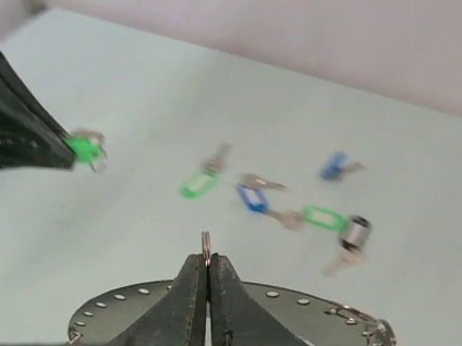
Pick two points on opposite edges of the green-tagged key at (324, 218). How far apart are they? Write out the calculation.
Real size ≈ 5.1 cm
Edge pixels: (301, 210), (345, 225)
Apparent size = √((345 − 301)² + (225 − 210)²) = 46 px
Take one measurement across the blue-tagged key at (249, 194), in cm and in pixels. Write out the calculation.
Real size ≈ 4.7 cm
Edge pixels: (240, 184), (266, 211)
Apparent size = √((266 − 240)² + (211 − 184)²) = 37 px
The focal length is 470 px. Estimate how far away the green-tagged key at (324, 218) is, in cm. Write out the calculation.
Distance from the camera = focal length × real size ÷ apparent size = 470 × 5.1 ÷ 46 = 52.1 cm
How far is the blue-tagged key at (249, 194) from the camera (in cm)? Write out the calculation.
Distance from the camera = focal length × real size ÷ apparent size = 470 × 4.7 ÷ 37 = 59.7 cm
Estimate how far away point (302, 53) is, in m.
0.69
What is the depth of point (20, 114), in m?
0.26
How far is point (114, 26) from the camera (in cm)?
82.4
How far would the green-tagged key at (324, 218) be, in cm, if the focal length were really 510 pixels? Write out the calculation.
Distance from the camera = focal length × real size ÷ apparent size = 510 × 5.1 ÷ 46 = 56.5 cm
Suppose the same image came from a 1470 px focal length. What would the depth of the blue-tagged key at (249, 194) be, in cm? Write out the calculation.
Distance from the camera = focal length × real size ÷ apparent size = 1470 × 4.7 ÷ 37 = 186.7 cm
